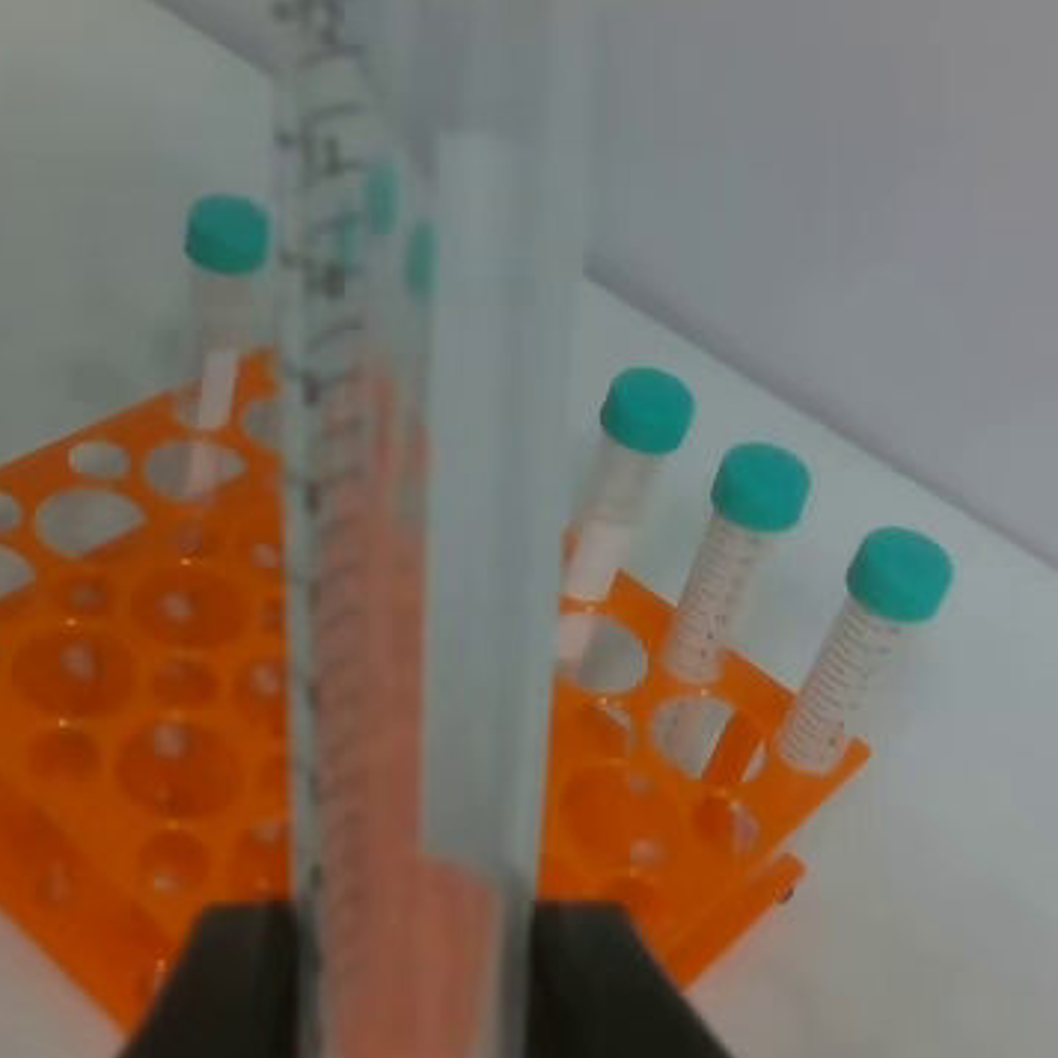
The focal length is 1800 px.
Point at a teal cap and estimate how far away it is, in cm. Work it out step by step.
Pixel: (901, 569)
Opposite edges: (857, 553), (942, 596)
Size in pixels = sqrt((942 - 857)^2 + (596 - 553)^2) = 95 px
Real size ≈ 2.0 cm
Distance from the camera = focal length * real size / size in pixels = 1800 * 2.0 / 95 = 37.9 cm
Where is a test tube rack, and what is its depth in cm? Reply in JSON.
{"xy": [63, 708], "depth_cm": 41.1}
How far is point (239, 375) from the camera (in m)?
0.49
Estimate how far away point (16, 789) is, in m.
0.39
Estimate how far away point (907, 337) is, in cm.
61.6
